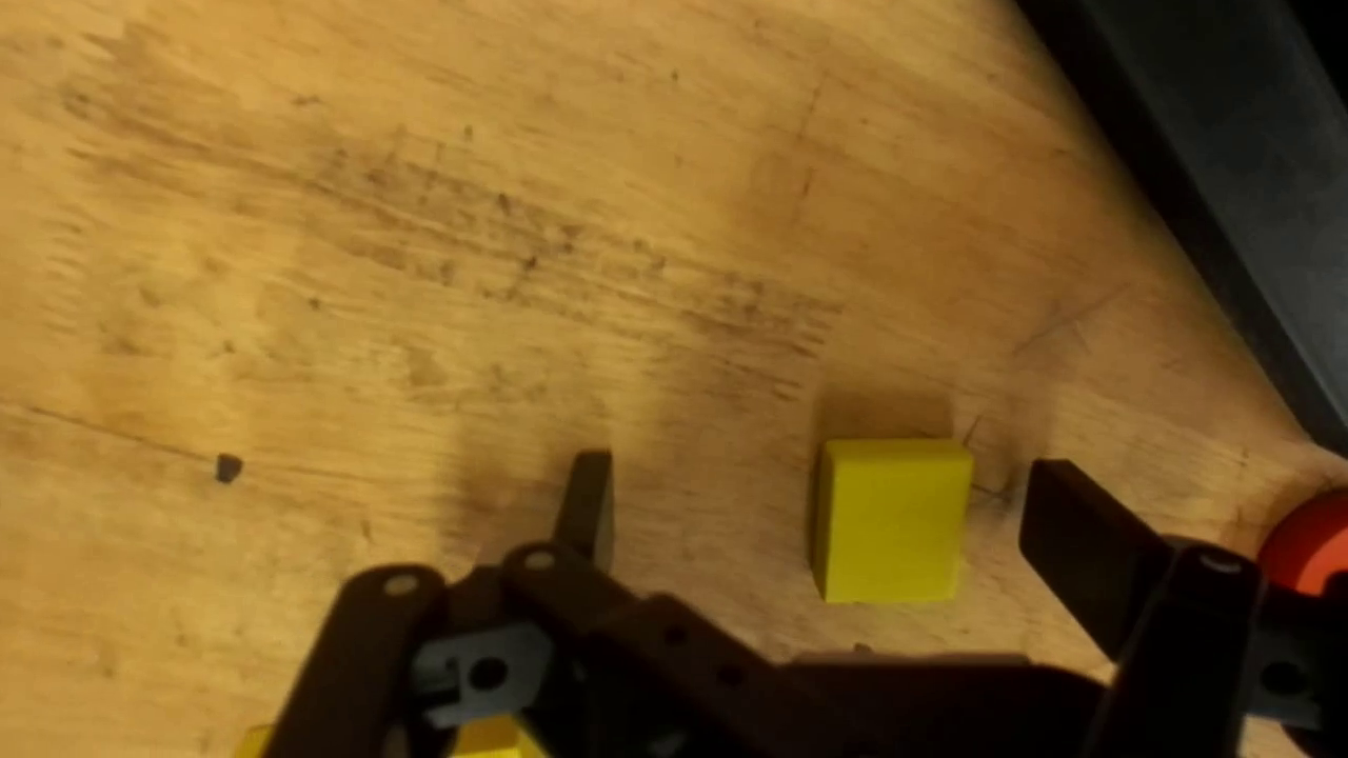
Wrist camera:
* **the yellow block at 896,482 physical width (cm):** 2.9
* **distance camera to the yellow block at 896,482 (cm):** 14.8
